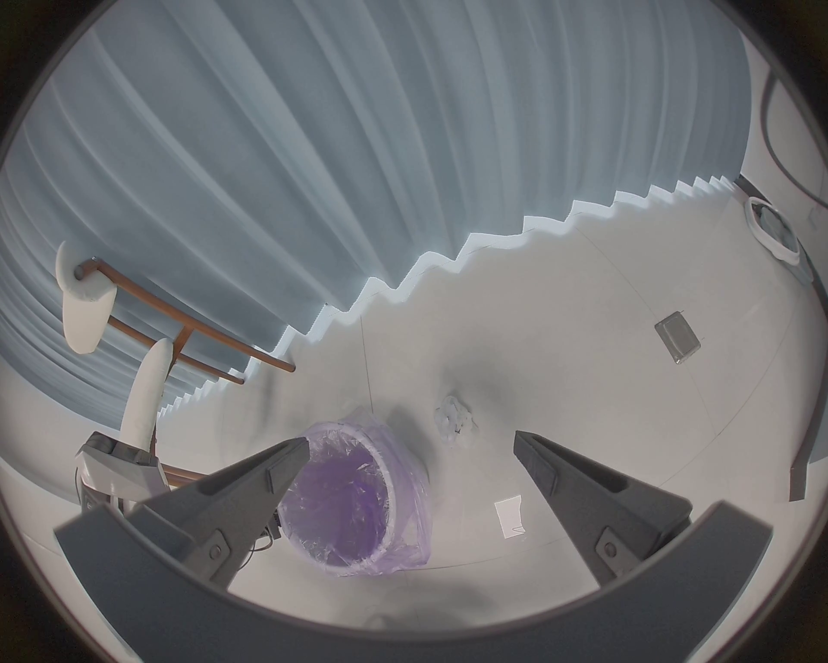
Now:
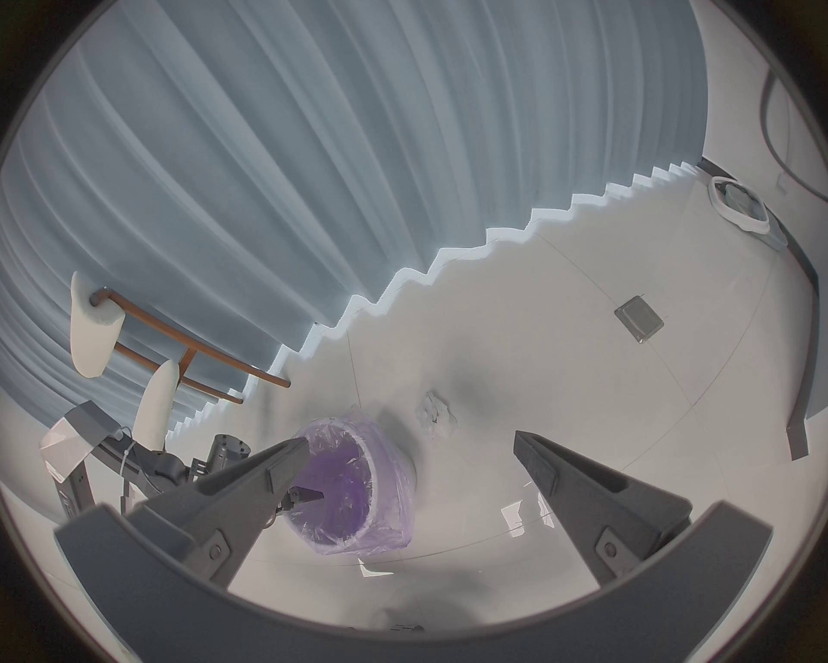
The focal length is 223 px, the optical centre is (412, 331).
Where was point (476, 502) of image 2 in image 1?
[492, 518]
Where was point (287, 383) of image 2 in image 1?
[292, 368]
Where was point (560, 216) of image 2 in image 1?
[600, 212]
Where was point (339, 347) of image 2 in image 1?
[350, 333]
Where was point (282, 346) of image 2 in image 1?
[288, 327]
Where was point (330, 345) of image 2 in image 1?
[341, 331]
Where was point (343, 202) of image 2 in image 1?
[368, 170]
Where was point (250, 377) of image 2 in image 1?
[251, 359]
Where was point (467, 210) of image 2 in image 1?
[507, 193]
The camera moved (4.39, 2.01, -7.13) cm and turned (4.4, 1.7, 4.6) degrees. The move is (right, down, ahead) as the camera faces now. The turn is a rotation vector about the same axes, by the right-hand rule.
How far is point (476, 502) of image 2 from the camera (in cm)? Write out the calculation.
Match in image 1: (492, 518)
Lens distortion: too large to triangulate
Depth by eye ≈ 40.4 cm
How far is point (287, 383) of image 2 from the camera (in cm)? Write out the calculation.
Match in image 1: (292, 368)
Lens distortion: too large to triangulate
Depth by eye ≈ 78.9 cm
